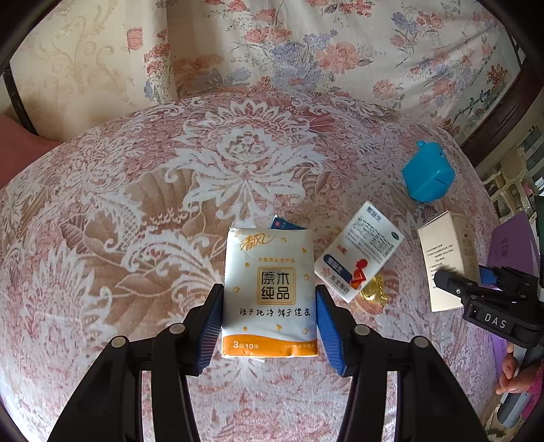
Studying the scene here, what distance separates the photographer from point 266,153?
22.6cm

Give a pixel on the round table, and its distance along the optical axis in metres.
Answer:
(136, 204), 0.178 metres

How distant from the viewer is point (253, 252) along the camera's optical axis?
113 mm

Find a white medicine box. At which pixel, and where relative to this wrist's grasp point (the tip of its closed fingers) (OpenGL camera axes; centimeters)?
(360, 252), offset (6.6, 2.2, -0.9)

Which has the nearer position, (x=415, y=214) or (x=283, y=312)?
(x=283, y=312)

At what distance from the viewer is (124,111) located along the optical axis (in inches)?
17.12

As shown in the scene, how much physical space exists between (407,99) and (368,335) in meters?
0.87

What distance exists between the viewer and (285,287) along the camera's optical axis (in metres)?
0.11

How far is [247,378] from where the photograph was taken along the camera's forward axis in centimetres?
13.7

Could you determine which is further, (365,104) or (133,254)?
(365,104)

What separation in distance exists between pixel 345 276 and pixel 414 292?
0.380 feet

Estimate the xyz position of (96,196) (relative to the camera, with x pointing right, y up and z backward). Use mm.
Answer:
(-193, 42, -173)

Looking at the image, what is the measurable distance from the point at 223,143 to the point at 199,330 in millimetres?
209

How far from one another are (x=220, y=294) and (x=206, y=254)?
0.250 feet

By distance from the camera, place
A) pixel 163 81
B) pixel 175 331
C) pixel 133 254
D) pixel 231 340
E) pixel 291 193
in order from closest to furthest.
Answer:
pixel 175 331 → pixel 231 340 → pixel 133 254 → pixel 291 193 → pixel 163 81

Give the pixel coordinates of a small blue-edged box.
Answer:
[282,224]

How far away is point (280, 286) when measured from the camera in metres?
0.11

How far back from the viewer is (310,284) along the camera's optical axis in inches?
4.26

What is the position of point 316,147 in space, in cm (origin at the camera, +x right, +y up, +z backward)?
(5.9, 10.8, -24.2)

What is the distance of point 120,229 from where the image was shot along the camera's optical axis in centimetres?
16.6
